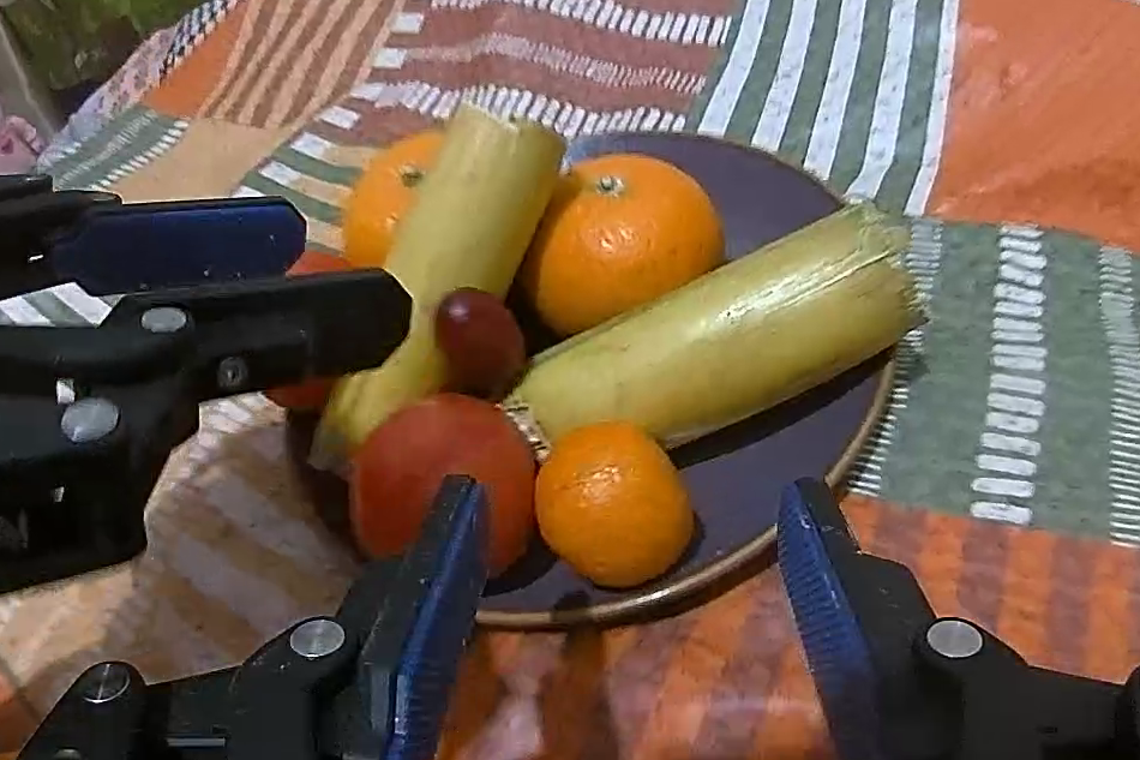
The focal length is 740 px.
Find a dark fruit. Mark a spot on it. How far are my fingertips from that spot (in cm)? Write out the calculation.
Where the fingertips would meet: pixel (635, 522), depth ≈ 12.9 cm
Dark fruit: pixel (480, 342), depth ≈ 17.9 cm
Forward = object depth - fingertip depth = 17.9 - 12.9 = 5.0 cm
Right of the fingertips ≈ -3.7 cm
Down from the fingertips ≈ -3.1 cm
Distance = √(forward² + right² + down²) = √(5.0² + (-3.7)² + (-3.1)²) = 6.9 cm
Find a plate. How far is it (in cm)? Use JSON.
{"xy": [741, 467], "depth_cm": 18.2}
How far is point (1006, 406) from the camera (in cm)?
18.9
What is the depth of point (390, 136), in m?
0.338
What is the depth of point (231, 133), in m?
0.379
